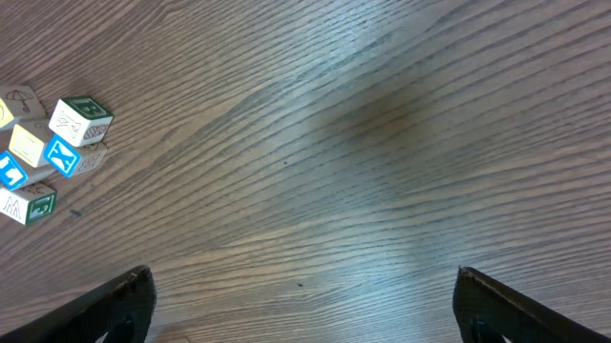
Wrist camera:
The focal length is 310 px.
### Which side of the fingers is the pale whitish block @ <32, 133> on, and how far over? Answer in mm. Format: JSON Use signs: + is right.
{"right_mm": -237}

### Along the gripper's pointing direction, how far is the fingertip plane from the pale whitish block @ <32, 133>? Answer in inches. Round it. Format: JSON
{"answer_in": 7}

